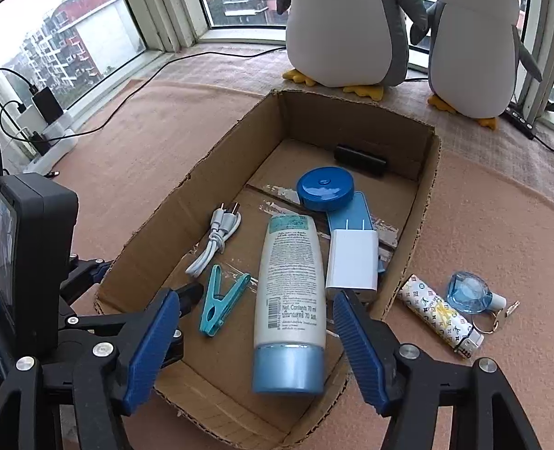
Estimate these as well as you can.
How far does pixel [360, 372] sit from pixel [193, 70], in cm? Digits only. 55.4
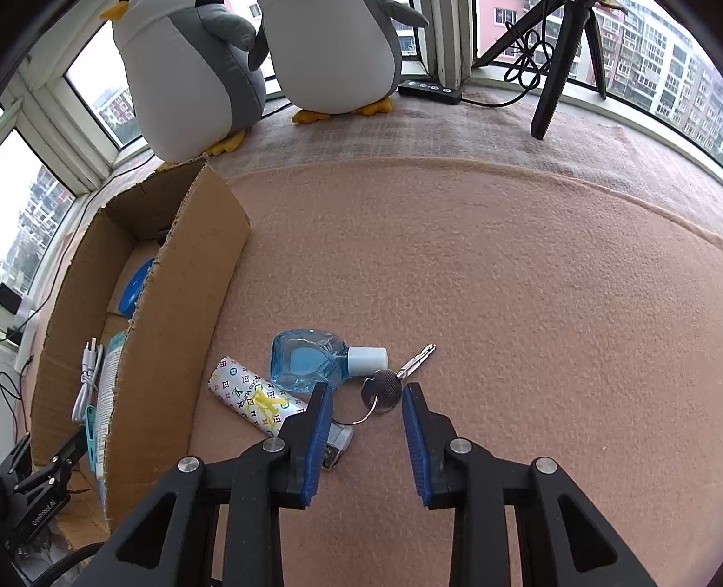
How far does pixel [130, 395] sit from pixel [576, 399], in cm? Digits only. 21.1
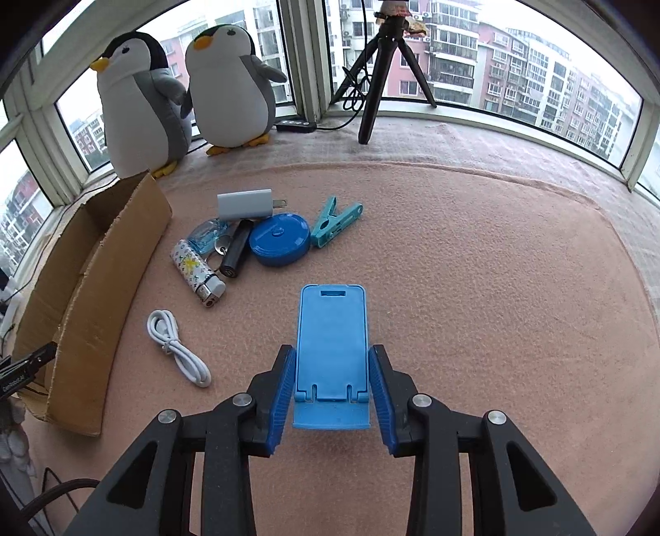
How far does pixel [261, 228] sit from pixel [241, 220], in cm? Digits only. 2.5
